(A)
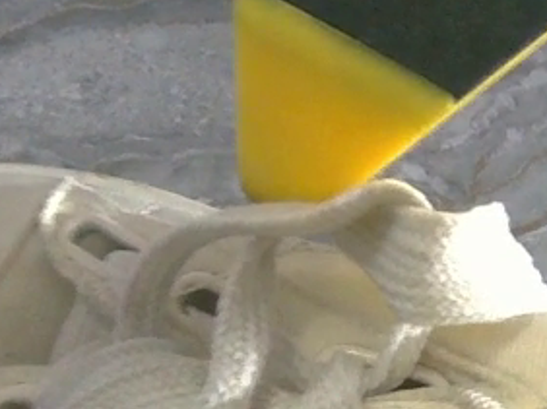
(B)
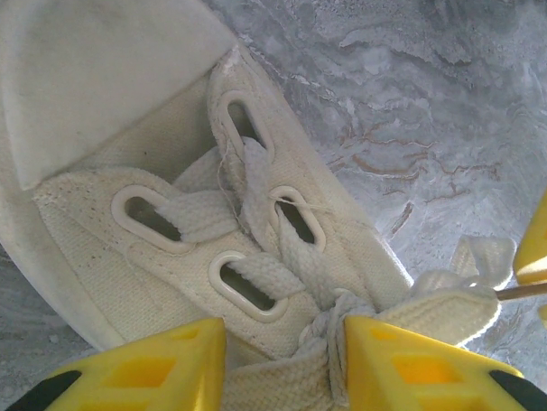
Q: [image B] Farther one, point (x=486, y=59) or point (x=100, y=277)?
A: Point (x=486, y=59)
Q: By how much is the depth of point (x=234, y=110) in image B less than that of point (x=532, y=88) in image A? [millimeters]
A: 150 mm
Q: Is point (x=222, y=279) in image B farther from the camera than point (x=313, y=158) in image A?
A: No
